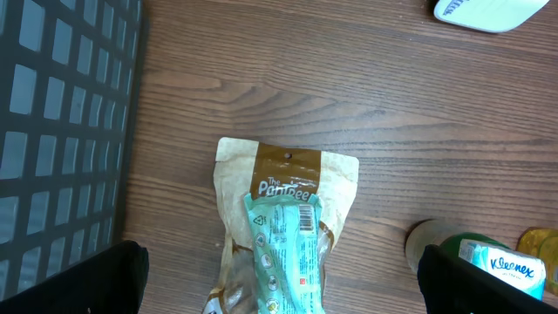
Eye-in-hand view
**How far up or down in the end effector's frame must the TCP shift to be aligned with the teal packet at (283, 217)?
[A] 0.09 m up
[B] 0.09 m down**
[B]

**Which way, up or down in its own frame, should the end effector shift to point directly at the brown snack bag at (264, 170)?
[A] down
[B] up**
[A]

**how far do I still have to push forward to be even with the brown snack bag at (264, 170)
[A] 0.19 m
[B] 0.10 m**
[A]

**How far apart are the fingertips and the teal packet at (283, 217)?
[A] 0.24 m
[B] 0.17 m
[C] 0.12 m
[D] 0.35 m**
[B]

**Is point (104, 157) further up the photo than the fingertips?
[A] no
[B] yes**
[B]

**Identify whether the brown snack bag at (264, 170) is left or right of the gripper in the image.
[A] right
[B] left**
[B]

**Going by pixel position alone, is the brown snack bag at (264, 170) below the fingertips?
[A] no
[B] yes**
[A]

